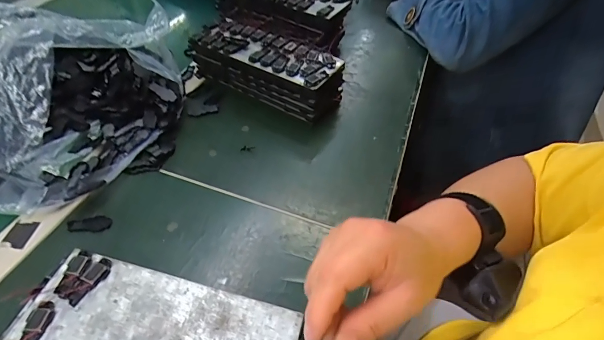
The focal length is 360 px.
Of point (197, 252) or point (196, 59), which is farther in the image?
point (196, 59)

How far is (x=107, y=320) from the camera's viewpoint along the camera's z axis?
0.865ft

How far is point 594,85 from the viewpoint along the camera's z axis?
0.76 m

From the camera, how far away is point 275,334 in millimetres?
264

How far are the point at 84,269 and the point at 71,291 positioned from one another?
18mm

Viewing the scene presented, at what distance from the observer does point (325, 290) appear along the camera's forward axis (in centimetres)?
20.5

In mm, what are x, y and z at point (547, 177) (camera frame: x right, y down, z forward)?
(217, 6, 320)

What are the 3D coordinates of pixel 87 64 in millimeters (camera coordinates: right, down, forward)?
(-302, -148, 508)

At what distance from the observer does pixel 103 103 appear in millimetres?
464

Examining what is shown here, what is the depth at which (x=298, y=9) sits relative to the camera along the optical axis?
534 millimetres

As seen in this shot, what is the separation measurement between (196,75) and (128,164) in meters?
0.20

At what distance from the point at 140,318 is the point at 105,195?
158mm

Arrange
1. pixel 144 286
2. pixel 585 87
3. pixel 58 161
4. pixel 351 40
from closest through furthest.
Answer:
pixel 144 286 → pixel 58 161 → pixel 351 40 → pixel 585 87

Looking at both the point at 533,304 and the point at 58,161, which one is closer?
the point at 533,304

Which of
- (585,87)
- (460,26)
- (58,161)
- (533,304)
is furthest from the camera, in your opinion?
(585,87)

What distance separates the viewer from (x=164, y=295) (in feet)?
0.91

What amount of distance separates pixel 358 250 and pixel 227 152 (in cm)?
25.7

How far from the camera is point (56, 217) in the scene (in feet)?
1.15

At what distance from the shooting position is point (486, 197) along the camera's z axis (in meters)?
0.36

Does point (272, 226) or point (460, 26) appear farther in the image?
point (460, 26)

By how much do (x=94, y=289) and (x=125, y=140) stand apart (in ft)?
0.63

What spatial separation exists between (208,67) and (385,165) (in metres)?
0.32

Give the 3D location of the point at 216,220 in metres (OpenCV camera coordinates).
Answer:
(-0.085, 0.051, 0.360)
